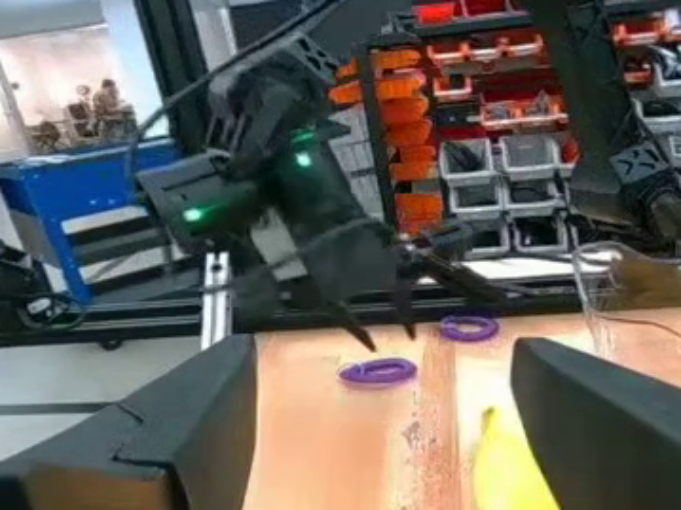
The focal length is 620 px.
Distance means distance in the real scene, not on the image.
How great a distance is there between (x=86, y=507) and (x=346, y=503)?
14.55 inches

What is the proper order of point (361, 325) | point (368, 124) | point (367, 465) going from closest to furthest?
point (367, 465)
point (361, 325)
point (368, 124)

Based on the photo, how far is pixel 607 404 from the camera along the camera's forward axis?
7.7 cm

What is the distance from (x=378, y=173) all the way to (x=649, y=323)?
31.81 inches

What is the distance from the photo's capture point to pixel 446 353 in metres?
0.547

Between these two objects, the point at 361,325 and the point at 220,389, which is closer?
the point at 220,389

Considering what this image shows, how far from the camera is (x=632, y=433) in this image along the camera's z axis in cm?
7.3

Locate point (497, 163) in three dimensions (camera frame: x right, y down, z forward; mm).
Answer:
(336, -195, 1335)

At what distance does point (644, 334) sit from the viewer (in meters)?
0.534

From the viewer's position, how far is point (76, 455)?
6.0 centimetres

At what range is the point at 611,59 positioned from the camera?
0.535 meters

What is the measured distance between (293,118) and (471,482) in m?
0.274

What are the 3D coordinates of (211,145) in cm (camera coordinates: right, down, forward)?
(-9.8, -8.3, 46.4)

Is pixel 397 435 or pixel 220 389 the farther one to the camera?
pixel 397 435

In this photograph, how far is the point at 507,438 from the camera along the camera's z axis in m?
0.403

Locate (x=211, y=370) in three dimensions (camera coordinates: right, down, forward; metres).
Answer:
(-0.018, 0.016, 0.086)

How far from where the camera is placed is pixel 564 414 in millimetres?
89

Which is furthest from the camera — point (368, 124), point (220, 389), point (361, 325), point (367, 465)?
point (368, 124)

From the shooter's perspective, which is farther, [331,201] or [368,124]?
[368,124]

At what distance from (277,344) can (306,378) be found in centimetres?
8.4

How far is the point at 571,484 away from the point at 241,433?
1.88 inches

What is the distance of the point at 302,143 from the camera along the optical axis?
0.458 m
